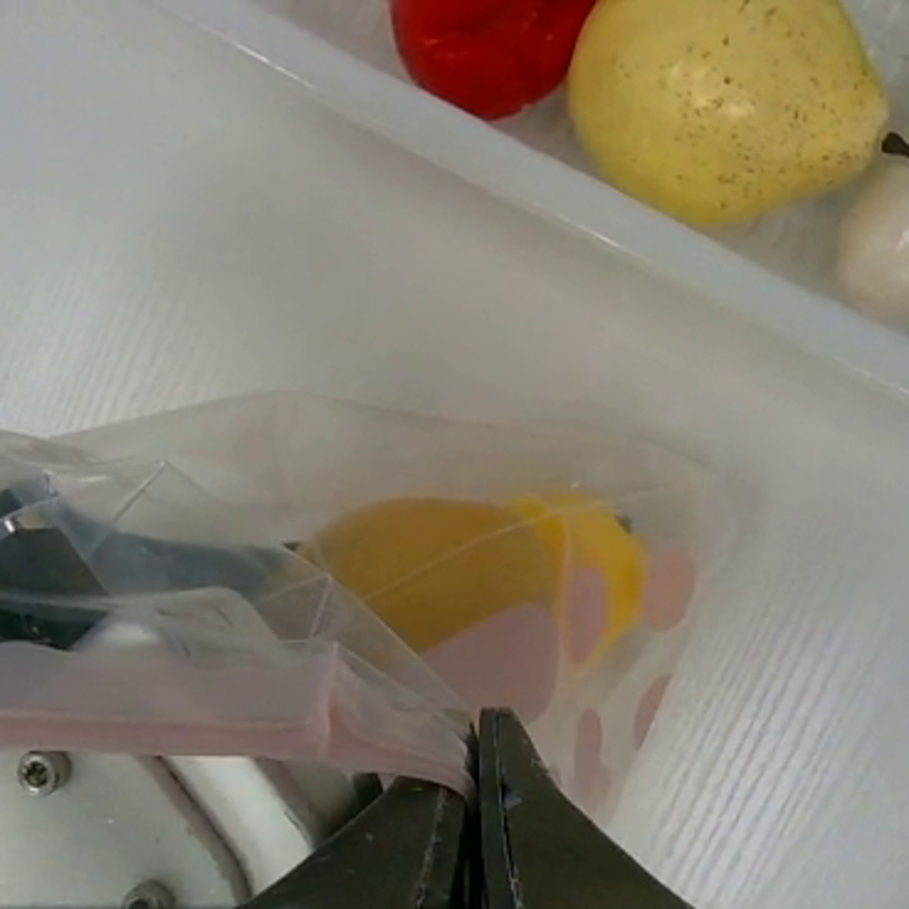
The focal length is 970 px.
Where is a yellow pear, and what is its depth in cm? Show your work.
Pixel: (727, 107)
Edges: (571, 111), (885, 111)
Size in pixels = 885 − 571 = 314 px
Real size ≈ 8.7 cm
Depth = focal length × real size / size in pixels = 970 × 8.7 / 314 = 26.9 cm
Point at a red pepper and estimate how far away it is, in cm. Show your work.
Pixel: (490, 55)
Edges: (401, 56), (571, 56)
Size in pixels = 571 − 401 = 170 px
Real size ≈ 5.1 cm
Depth = focal length × real size / size in pixels = 970 × 5.1 / 170 = 29.1 cm
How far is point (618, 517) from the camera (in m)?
0.322
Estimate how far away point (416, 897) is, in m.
0.080
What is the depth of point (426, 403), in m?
0.341
